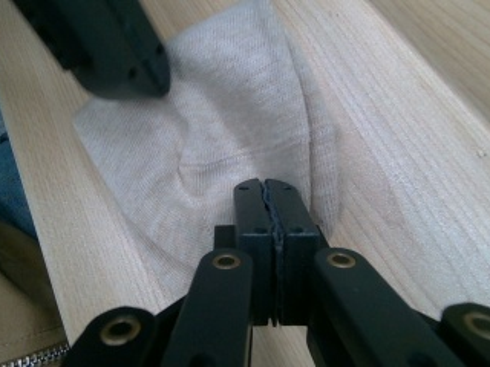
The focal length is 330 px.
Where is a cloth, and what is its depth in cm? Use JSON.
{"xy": [238, 127], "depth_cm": 12.1}
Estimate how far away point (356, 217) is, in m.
0.116
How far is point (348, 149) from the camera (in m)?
0.124
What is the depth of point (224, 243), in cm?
7.5
